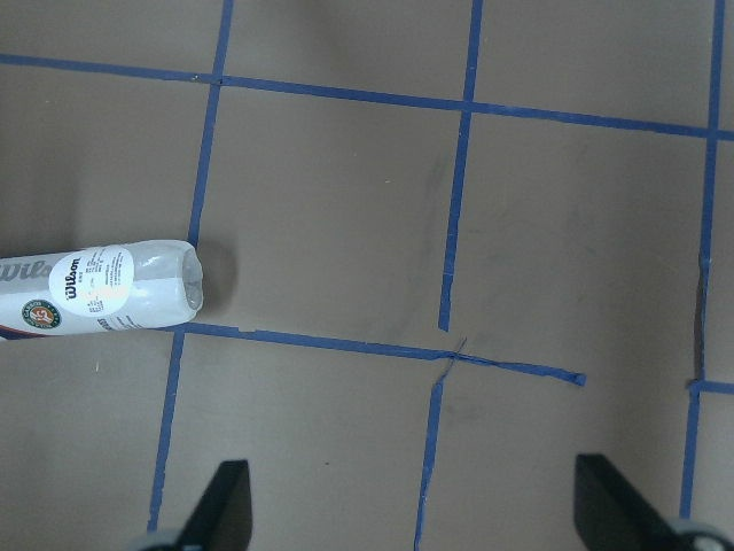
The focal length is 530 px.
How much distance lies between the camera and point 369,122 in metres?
0.508

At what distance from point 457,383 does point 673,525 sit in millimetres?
236

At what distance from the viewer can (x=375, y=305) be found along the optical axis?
49.8cm

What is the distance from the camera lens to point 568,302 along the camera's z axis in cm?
49.8

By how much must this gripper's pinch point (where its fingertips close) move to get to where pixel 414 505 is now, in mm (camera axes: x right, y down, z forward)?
(30, 151, 327)

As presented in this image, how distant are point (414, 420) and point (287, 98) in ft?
1.073

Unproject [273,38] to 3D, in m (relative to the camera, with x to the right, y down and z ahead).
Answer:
(-0.092, -0.230, 0.513)

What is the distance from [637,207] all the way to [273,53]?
376 millimetres

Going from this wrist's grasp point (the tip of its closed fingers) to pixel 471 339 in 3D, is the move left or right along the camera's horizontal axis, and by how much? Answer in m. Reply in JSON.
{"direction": "right", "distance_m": 0.084}

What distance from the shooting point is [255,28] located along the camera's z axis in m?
0.514

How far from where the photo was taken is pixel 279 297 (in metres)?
0.499

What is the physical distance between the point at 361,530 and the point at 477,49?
0.465 metres

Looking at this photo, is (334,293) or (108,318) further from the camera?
(334,293)

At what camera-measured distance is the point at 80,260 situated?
43.5cm

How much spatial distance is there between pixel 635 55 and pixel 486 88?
0.148 m

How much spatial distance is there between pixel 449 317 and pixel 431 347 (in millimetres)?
32

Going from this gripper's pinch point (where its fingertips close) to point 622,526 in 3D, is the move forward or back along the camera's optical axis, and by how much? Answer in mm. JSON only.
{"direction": "back", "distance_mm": 43}

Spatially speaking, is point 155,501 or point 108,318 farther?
point 155,501

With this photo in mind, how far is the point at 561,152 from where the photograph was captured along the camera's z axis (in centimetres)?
50.6

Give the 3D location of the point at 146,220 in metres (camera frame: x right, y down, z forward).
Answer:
(-0.210, -0.053, 0.503)

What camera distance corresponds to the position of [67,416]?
49.2 centimetres

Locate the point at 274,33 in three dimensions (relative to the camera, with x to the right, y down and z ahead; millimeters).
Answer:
(-91, -235, 514)

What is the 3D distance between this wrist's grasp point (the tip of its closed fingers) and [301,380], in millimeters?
344

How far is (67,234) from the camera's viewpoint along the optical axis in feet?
1.650

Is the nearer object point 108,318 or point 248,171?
point 108,318
